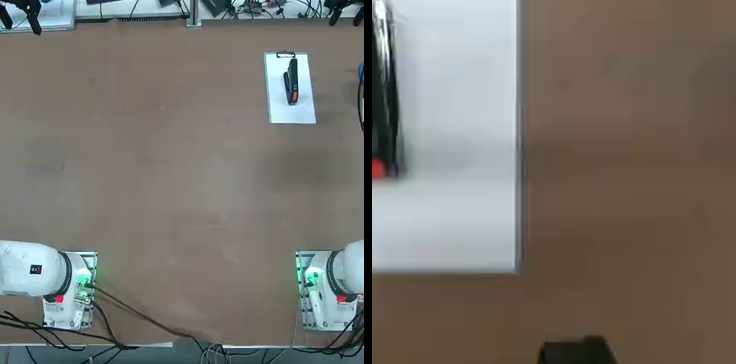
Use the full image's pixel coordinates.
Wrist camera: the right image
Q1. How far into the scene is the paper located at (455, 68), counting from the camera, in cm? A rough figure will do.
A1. about 49 centimeters

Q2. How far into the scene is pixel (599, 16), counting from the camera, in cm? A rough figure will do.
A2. about 50 centimeters

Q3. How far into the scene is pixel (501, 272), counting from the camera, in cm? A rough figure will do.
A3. about 53 centimeters

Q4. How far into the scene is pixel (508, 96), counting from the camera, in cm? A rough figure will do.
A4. about 50 centimeters

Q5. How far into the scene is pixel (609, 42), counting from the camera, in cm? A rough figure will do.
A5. about 51 centimeters

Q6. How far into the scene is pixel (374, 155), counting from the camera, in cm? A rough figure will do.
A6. about 44 centimeters

